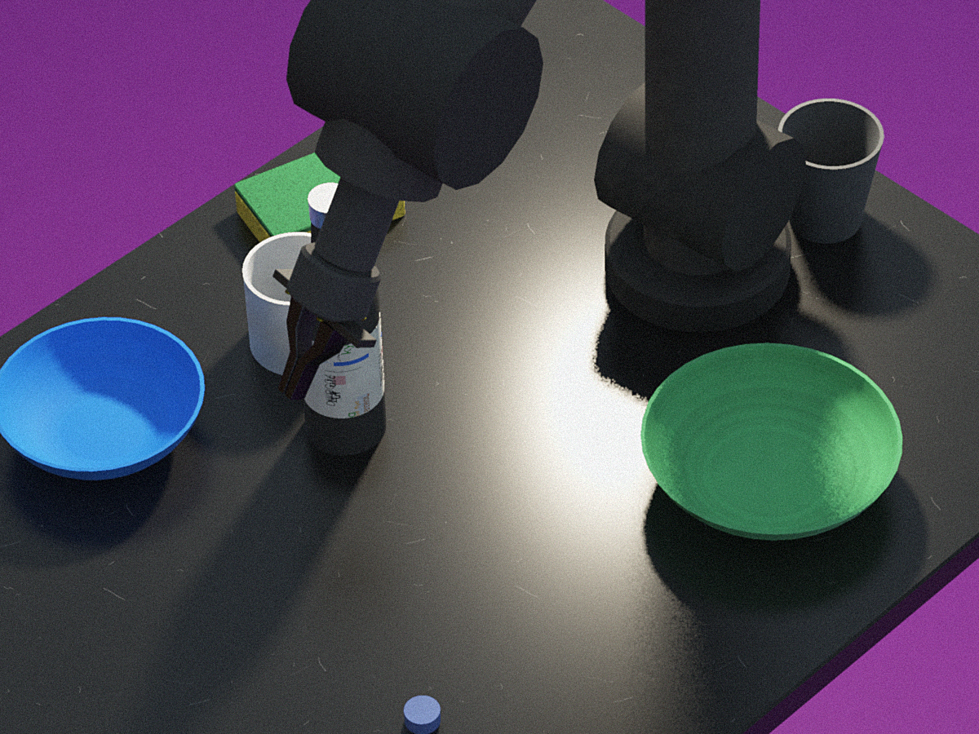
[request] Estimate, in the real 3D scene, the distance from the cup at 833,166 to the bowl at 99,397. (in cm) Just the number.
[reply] 58
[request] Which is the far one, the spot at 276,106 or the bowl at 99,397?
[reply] spot at 276,106
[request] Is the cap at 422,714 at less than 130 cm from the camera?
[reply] No
